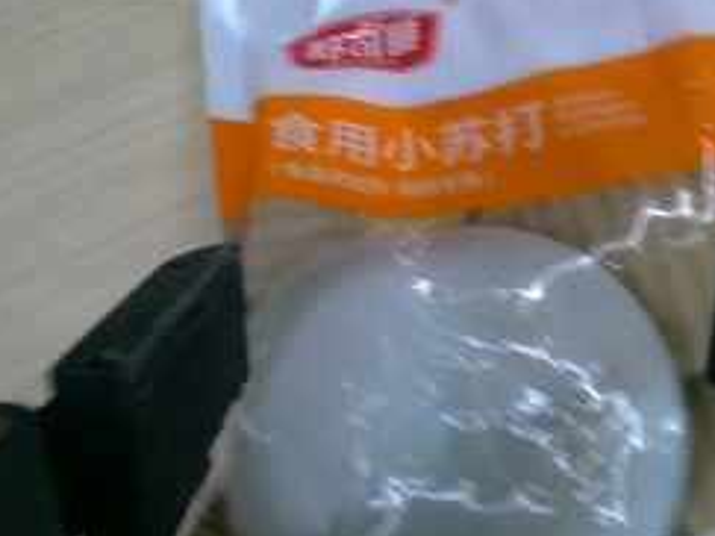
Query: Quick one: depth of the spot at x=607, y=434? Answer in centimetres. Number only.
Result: 12.1
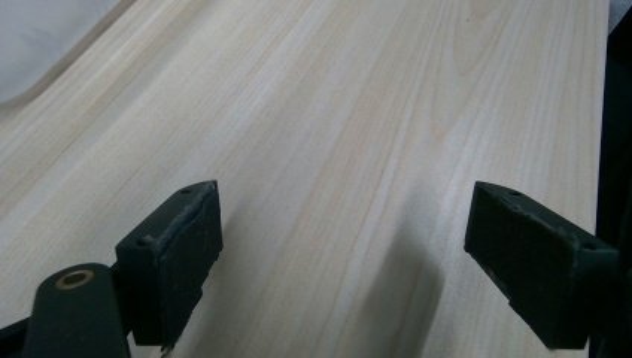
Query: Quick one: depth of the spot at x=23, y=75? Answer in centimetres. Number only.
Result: 11.2
